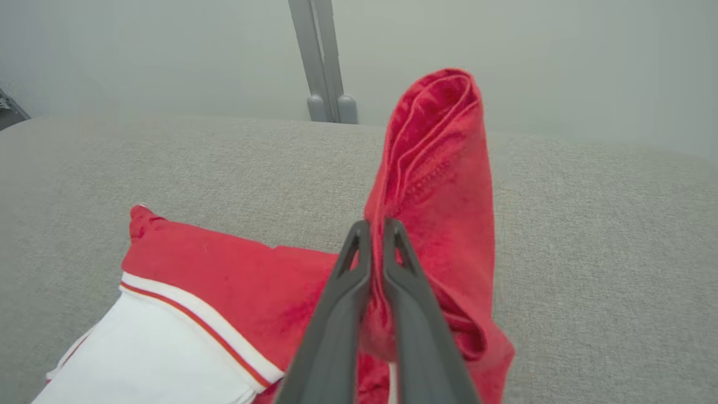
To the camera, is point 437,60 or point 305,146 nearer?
point 305,146

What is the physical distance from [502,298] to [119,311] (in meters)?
0.29

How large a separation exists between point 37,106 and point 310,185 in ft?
3.79

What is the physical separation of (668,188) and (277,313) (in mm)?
387

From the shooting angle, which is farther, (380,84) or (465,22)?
(380,84)

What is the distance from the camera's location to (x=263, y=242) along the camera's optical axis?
28.3cm

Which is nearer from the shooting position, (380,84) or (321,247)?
(321,247)

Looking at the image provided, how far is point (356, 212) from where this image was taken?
0.978ft

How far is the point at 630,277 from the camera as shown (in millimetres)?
242

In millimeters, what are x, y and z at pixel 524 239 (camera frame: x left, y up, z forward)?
(-143, -32, 269)

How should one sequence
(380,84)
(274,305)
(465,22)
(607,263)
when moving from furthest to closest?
(380,84), (465,22), (607,263), (274,305)

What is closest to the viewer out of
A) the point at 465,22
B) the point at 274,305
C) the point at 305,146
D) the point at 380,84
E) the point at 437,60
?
the point at 274,305

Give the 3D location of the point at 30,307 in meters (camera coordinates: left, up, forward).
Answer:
(0.283, -0.091, 0.262)

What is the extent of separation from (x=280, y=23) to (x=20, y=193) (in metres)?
0.48

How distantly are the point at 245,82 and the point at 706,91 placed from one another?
90.0 cm

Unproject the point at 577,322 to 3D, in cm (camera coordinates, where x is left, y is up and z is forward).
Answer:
(-15.8, -8.7, 22.1)

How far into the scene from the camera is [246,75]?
710 mm

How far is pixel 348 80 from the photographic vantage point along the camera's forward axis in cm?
66.9

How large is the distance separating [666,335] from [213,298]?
1.051 ft

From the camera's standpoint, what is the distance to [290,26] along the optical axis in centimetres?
60.6

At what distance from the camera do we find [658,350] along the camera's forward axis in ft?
0.68

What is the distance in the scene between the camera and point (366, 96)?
689 millimetres

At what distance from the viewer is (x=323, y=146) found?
1.256 ft
